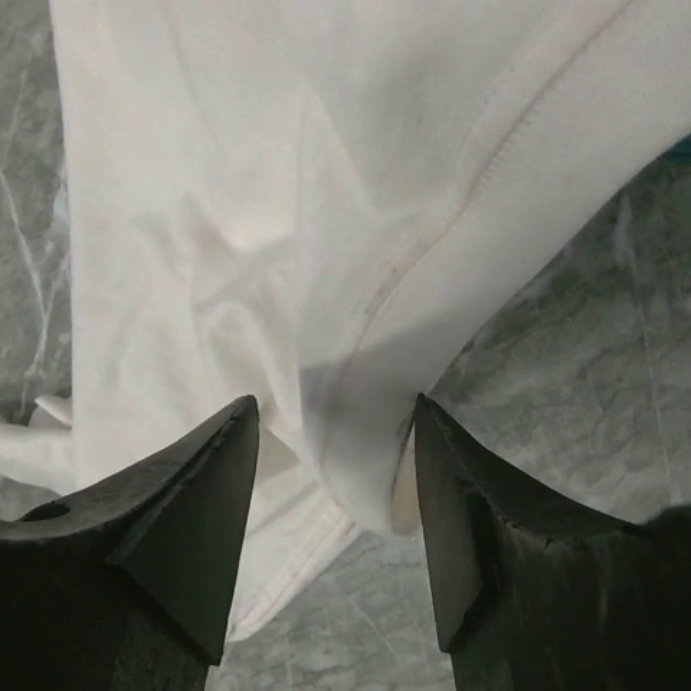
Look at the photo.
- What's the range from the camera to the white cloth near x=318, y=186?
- 15.2 centimetres.
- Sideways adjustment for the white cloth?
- Left: 0.5 centimetres.
